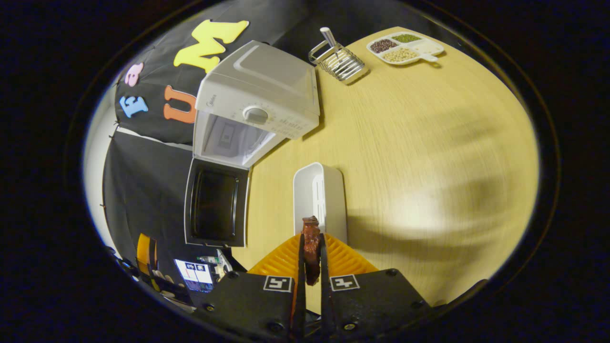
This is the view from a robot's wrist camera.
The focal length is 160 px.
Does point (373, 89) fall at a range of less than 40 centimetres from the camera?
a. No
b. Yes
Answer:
b.
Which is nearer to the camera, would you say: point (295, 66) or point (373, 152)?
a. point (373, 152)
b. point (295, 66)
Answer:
a.
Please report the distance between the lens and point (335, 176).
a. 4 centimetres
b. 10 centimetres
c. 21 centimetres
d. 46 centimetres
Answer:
c.
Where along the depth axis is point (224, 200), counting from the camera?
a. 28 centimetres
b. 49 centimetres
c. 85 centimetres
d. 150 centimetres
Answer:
b.
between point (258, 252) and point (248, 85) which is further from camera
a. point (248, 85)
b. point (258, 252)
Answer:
b.
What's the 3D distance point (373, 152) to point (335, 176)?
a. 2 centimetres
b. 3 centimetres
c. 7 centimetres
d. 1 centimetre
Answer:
c.
